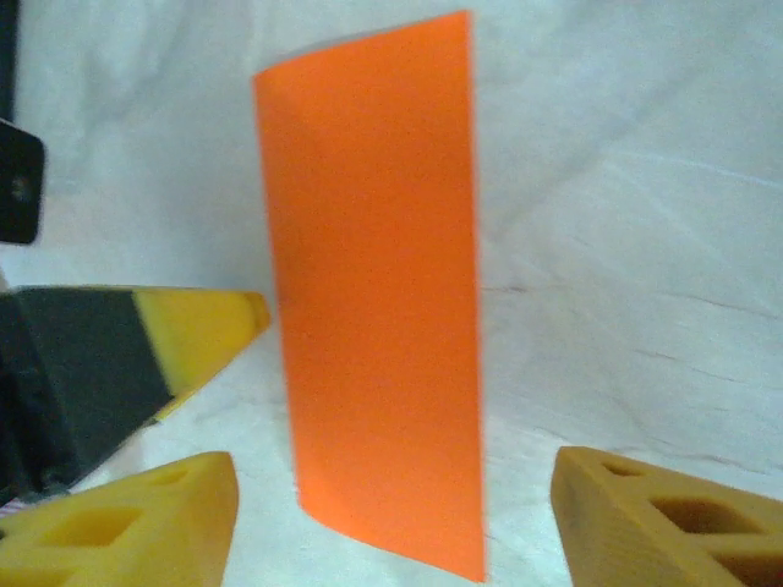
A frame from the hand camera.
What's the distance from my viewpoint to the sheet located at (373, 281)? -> roughly 18 centimeters
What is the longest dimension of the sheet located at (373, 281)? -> roughly 20 centimeters
